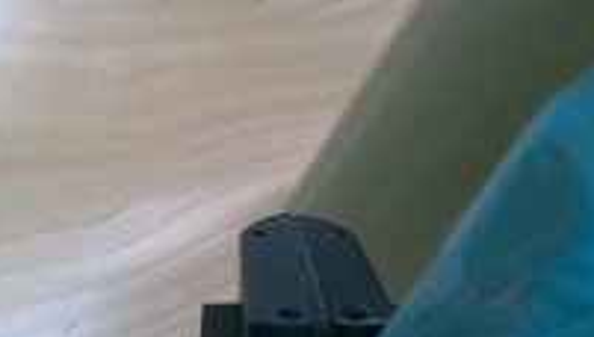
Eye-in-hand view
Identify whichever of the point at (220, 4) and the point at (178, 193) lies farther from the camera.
The point at (220, 4)
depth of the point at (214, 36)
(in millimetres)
254 mm
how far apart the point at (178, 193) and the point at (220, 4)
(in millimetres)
105 mm
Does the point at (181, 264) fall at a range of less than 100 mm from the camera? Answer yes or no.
No
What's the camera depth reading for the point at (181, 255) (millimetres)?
183 mm
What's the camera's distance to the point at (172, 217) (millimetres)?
190 mm
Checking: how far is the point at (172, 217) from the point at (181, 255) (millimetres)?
13 mm
